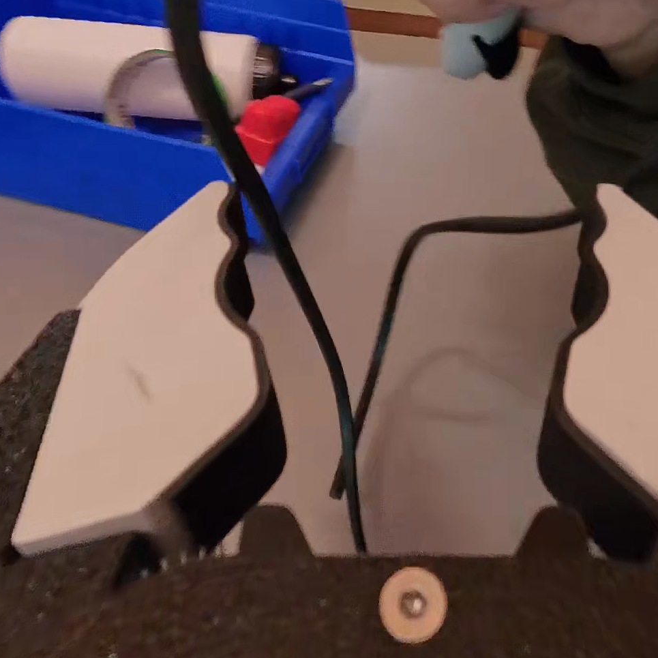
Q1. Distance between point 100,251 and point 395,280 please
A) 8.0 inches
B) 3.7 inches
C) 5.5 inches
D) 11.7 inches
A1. A

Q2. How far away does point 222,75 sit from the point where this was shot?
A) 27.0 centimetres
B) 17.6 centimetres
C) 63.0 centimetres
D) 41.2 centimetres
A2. D

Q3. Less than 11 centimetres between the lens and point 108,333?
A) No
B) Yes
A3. B

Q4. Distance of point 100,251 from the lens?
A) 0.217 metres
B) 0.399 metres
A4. B

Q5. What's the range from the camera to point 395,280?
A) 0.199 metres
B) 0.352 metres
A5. B

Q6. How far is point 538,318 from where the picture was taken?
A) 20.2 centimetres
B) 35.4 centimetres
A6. B

